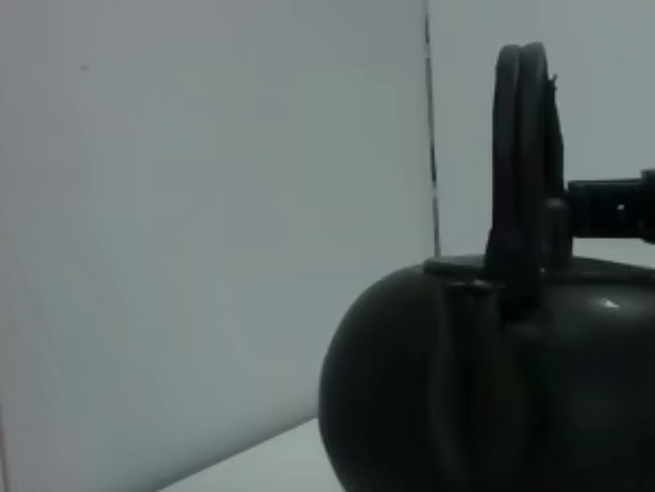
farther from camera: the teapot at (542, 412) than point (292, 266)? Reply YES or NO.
NO.
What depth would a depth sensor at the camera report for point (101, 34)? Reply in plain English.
Point (101, 34) has a depth from the camera of 64.6 cm.
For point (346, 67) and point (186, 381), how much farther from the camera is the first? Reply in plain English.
The camera's distance to point (346, 67) is greater than its distance to point (186, 381) by 12.3 cm.
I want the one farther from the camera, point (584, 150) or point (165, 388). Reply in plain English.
Measured from the camera, the farther of point (584, 150) and point (165, 388) is point (584, 150).
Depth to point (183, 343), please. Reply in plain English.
By my estimate, point (183, 343) is 70.0 cm from the camera.
